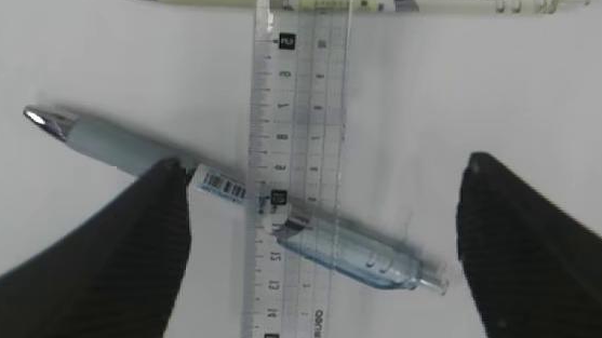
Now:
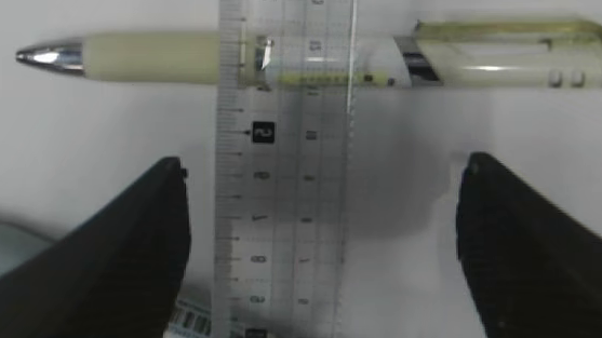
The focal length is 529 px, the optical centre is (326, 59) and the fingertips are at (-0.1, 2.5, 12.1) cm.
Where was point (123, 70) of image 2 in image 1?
out of view
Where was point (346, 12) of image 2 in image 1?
out of view
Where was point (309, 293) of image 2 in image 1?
[318, 163]
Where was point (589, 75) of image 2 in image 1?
[524, 2]
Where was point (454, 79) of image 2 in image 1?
[427, 5]
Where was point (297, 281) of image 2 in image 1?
[310, 153]
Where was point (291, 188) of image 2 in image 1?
[306, 83]
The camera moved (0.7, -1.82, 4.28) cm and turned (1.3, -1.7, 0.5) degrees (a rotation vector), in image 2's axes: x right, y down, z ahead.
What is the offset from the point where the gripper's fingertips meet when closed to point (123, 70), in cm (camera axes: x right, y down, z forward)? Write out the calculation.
Same point in image 1: out of view, so can't triangulate
Depth by eye ≈ 11.9 cm
Right of the camera = (x − centre x) × depth ÷ focal length = (123 − 326) × 11.9 ÷ 529 = -4.6 cm
Down from the camera = (y − centre y) × depth ÷ focal length = (70 − 59) × 11.9 ÷ 529 = 0.2 cm
Offset = (right, down, depth) − fingertips = (-4.6, 0.2, 11.9) − (-0.1, 2.5, 12.1) = (-4.5, -2.3, -0.2) cm
Between the fingers? no
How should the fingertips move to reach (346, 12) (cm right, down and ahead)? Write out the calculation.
Same point in image 1: out of view, so can't triangulate
Depth by eye ≈ 11.7 cm
Right of the camera = (x − centre x) × depth ÷ focal length = (346 − 326) × 11.7 ÷ 529 = 0.4 cm
Down from the camera = (y − centre y) × depth ÷ focal length = (12 − 59) × 11.7 ÷ 529 = -1.0 cm
Offset = (right, down, depth) − fingertips = (0.4, -1.0, 11.7) − (-0.1, 2.5, 12.1) = (0.5, -3.5, -0.4) cm
Between the fingers? no
